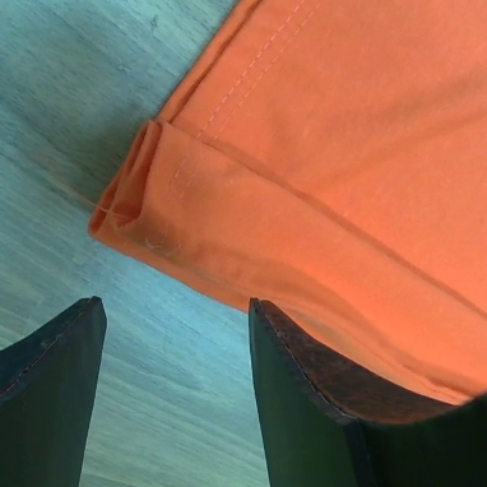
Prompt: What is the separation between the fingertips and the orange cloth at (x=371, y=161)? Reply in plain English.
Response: The gap between the jaw tips and the orange cloth at (x=371, y=161) is about 10.9 cm.

